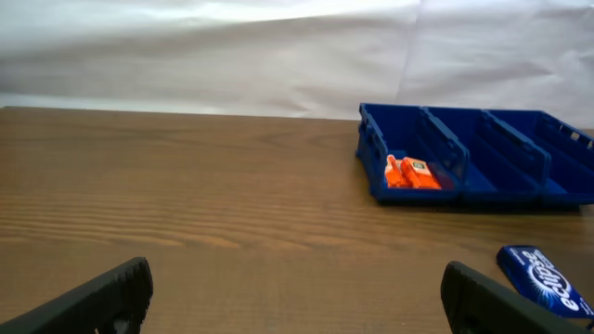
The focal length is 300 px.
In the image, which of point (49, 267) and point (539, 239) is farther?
point (539, 239)

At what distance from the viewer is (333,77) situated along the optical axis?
1.782 feet

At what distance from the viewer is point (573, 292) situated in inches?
10.04

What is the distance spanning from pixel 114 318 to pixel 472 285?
0.099m

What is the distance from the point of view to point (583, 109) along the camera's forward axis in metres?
0.580

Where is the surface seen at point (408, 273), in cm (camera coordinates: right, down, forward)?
(11.9, 10.6, 30.1)

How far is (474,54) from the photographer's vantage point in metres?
0.522

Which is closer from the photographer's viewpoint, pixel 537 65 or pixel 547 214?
pixel 547 214

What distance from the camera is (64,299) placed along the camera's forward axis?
0.071 m

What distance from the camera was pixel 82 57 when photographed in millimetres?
525

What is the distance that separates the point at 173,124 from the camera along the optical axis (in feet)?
1.808

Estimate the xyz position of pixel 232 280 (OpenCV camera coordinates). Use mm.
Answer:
(-55, 107, 284)

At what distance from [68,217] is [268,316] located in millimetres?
259

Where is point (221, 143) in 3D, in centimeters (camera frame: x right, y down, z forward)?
(-11.6, -4.1, 50.6)

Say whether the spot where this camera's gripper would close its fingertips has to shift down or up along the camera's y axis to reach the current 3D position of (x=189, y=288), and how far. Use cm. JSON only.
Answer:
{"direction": "down", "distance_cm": 7.4}

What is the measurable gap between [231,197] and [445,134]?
0.284 meters

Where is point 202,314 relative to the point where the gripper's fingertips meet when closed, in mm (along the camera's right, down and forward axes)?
(-75, 89, 158)

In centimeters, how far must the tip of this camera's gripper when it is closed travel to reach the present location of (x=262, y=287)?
20.0

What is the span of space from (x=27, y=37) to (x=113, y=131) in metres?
0.212

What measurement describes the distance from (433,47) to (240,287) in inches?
19.44

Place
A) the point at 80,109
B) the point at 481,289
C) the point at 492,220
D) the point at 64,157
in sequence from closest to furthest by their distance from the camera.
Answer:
the point at 481,289, the point at 492,220, the point at 64,157, the point at 80,109

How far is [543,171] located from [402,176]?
16.1 centimetres

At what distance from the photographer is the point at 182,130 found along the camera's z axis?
1.762 feet

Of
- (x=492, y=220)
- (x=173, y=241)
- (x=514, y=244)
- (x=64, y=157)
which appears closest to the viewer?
(x=173, y=241)

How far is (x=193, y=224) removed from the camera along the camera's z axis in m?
0.342

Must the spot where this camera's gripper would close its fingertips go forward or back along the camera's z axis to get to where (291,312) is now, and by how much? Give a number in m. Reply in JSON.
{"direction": "forward", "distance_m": 0.164}

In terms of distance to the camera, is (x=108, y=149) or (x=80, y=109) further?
(x=80, y=109)
